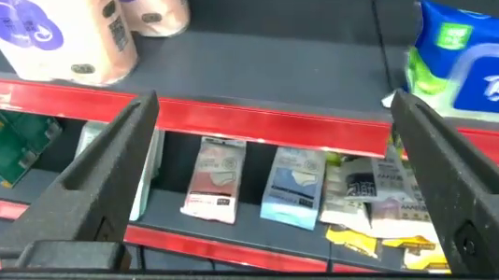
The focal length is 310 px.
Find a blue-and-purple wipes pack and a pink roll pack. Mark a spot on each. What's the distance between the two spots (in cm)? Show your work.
Blue-and-purple wipes pack: pixel (489, 61), depth ≈ 26.2 cm
Pink roll pack: pixel (49, 14), depth ≈ 29.0 cm
Offset across the image ≈ 39.5 cm
Depth offset = 29.0 - 26.2 = 2.8 cm
Distance = sqrt(offset across the image^2 + depth offset^2) = sqrt(39.5^2 + 2.8^2) = 39.6 cm
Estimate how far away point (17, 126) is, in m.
0.743
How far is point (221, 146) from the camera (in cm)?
77.6
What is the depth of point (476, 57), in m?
0.263
